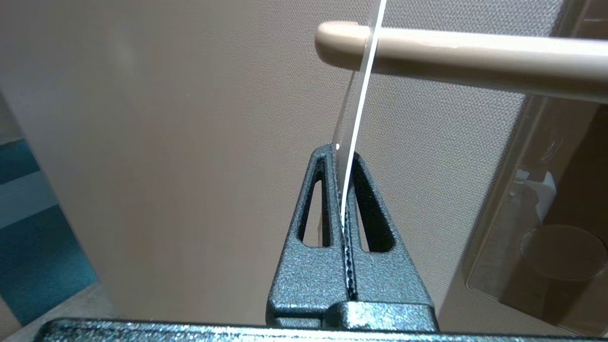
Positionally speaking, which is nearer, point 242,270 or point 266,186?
point 266,186

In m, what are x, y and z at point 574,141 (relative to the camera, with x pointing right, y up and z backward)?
(0.122, 0.014, -0.138)

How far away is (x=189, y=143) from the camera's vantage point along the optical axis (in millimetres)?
346

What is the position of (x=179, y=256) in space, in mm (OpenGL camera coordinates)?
(-207, -138, -503)

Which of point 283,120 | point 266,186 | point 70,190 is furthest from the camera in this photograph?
point 70,190

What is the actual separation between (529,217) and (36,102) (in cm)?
78.1

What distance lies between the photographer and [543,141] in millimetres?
144

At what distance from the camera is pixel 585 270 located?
160mm

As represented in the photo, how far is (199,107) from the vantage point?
12.05 inches

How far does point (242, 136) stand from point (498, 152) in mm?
206

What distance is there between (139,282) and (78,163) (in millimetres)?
307

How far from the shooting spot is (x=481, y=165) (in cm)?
18.1

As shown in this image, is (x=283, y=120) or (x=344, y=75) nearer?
(x=344, y=75)

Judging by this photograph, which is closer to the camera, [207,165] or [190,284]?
[207,165]

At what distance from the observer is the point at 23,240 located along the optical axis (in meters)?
1.42

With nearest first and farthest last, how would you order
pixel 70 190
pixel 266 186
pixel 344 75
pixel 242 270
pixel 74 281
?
pixel 344 75 → pixel 266 186 → pixel 242 270 → pixel 70 190 → pixel 74 281

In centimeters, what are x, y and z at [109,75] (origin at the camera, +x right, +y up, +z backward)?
(-24.7, 12.2, -38.2)

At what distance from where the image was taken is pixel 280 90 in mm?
240

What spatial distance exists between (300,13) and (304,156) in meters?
0.11

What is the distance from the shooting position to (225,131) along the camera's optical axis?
30.0cm

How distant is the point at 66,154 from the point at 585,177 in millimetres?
776

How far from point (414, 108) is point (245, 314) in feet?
1.31

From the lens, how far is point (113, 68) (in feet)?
1.21
